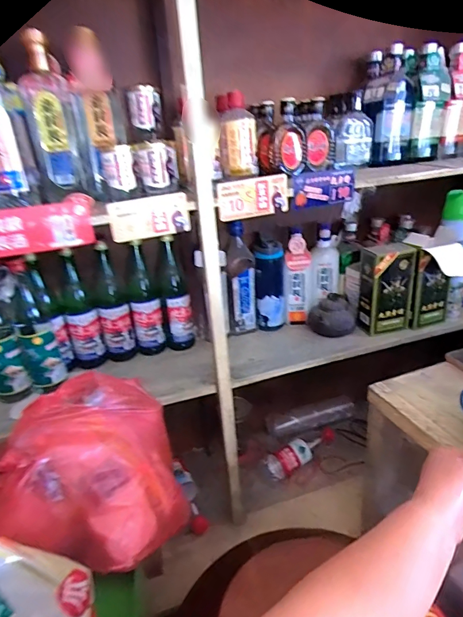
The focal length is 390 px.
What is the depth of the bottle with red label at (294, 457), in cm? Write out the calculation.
Edge pixels: (269, 472), (333, 431)
Physical span ≈ 19.5 cm
Span in pixels = √((333 − 269)² + (472 − 431)²) = 76 px
Distance from the camera = focal length × physical span / span in pixels = 390 × 19.5 / 76 = 100.1 cm
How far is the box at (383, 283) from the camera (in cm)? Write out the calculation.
Edge pixels: (388, 243), (383, 333)
Physical span ≈ 19.7 cm
Span in pixels = √((388 − 383)² + (333 − 243)²) = 90 px
Distance from the camera = focal length × physical span / span in pixels = 390 × 19.7 / 90 = 85.4 cm
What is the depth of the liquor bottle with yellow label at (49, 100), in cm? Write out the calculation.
Edge pixels: (26, 27), (69, 192)
Physical span ≈ 26.0 cm
Span in pixels = √((69 − 26)² + (192 − 27)²) = 171 px
Distance from the camera = focal length × physical span / span in pixels = 390 × 26.0 / 171 = 59.3 cm
